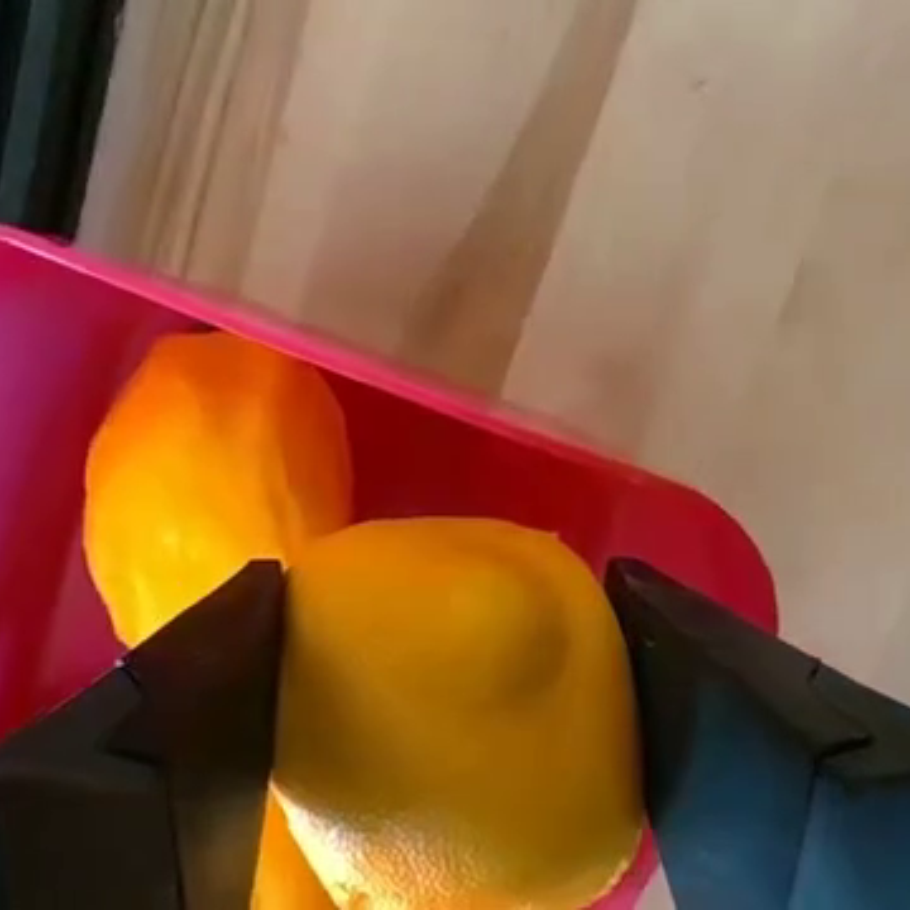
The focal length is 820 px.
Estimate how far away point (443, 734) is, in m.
0.086
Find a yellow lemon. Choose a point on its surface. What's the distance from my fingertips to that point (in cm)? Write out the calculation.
Where the fingertips would meet: pixel (450, 605), depth ≈ 11.0 cm
Yellow lemon: pixel (456, 759), depth ≈ 8.6 cm
Ahead = object depth − fingertip depth = 8.6 − 11.0 = -2.4 cm
Right of the fingertips ≈ -0.1 cm
Down from the fingertips ≈ 1.2 cm
Straight-line distance = √(ahead² + right² + down²) = √((-2.4)² + (-0.1)² + 1.2²) = 2.7 cm
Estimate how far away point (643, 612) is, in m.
0.089
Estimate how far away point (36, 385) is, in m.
0.141
